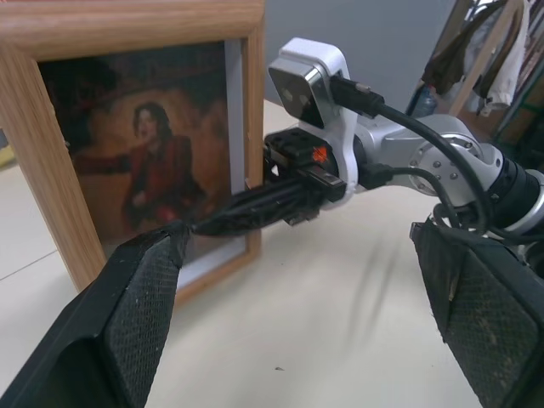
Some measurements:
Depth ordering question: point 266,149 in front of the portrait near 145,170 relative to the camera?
no
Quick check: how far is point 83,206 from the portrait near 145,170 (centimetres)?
3.6 centimetres
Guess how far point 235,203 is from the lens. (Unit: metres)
0.191 metres
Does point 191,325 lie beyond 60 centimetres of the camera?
no
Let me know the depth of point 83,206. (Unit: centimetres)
14.2 centimetres
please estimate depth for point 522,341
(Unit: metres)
0.059 metres
